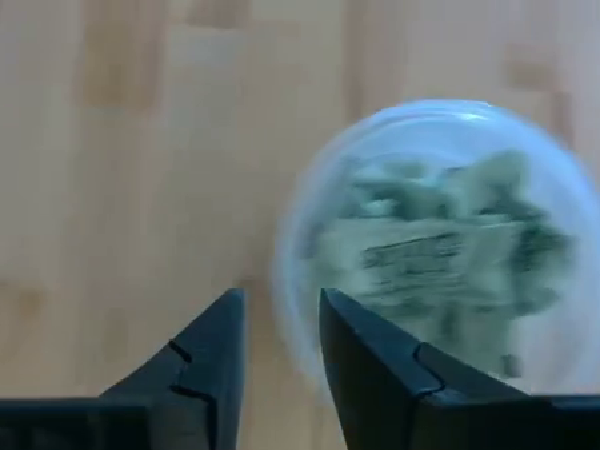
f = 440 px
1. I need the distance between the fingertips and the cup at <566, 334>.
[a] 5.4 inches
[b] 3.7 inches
b
